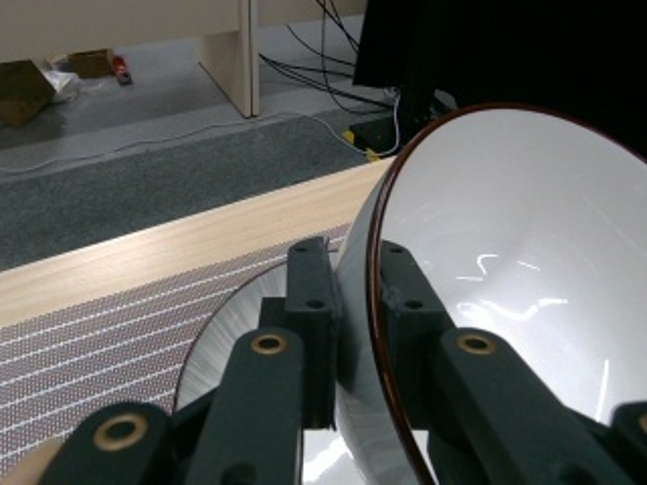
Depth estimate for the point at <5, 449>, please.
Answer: About 199 mm.
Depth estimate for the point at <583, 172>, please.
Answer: About 166 mm.
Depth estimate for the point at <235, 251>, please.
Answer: About 325 mm.
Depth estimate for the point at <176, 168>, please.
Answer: About 1414 mm.
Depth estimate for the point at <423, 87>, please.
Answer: About 1416 mm.
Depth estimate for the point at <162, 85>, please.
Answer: About 1801 mm.
